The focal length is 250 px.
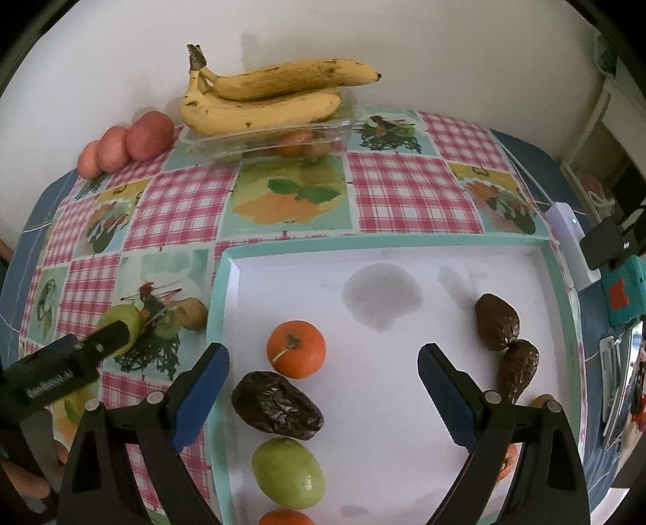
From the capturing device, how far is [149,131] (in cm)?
23.5

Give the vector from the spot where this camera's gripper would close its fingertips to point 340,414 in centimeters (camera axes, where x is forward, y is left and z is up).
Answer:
(1.6, -1.1, -5.3)

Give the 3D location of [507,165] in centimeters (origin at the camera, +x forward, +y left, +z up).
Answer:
(25.8, -27.1, 16.3)

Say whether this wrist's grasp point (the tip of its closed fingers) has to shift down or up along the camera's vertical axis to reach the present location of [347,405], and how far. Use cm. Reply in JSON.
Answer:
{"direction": "down", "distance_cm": 4.8}

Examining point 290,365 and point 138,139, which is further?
point 138,139

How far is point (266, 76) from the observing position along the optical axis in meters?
0.186

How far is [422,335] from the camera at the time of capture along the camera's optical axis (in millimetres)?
164

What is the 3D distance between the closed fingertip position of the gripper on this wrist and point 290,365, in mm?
23

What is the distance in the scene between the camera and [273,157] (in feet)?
0.815

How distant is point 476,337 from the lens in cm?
16.1

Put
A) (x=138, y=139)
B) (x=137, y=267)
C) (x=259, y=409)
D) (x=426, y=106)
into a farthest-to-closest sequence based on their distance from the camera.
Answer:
1. (x=426, y=106)
2. (x=138, y=139)
3. (x=137, y=267)
4. (x=259, y=409)

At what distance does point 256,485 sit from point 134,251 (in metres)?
0.239

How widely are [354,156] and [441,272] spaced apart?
0.522ft

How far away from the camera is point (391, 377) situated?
154 mm

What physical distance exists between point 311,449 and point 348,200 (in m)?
0.200

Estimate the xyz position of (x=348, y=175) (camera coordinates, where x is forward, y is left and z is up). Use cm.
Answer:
(23.2, -2.6, 10.1)

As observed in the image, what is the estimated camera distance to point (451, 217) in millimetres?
204

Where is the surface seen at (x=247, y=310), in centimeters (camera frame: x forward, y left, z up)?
(17.5, 5.4, -2.4)

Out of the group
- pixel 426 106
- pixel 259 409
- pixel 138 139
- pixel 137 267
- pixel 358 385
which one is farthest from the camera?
pixel 426 106

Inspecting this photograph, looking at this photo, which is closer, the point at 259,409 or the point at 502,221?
the point at 259,409

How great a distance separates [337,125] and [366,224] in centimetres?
9.3

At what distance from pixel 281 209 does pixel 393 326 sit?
0.444 ft

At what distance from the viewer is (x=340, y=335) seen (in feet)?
0.545

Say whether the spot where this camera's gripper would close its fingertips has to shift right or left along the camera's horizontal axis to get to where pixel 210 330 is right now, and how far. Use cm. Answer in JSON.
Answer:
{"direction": "left", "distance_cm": 7.1}

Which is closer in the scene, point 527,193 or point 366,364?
point 366,364

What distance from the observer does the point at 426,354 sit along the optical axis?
0.096 m
